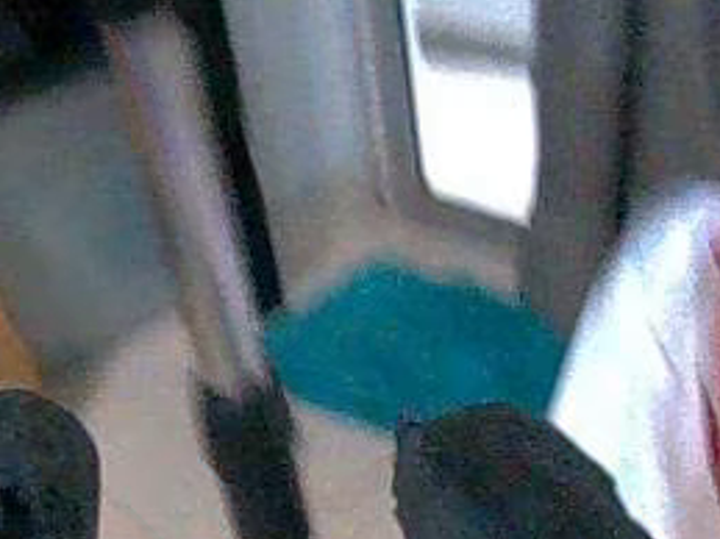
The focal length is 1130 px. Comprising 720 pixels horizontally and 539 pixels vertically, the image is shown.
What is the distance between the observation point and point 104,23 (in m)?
0.288

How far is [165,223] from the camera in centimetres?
32.1

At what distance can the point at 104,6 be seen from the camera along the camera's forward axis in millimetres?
286

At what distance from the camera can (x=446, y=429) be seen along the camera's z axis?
0.104m

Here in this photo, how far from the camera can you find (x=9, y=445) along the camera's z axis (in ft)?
0.274

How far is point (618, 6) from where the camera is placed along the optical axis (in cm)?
107.8

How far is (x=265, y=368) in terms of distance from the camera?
36.9cm

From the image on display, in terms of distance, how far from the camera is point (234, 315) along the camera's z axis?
34.7 cm
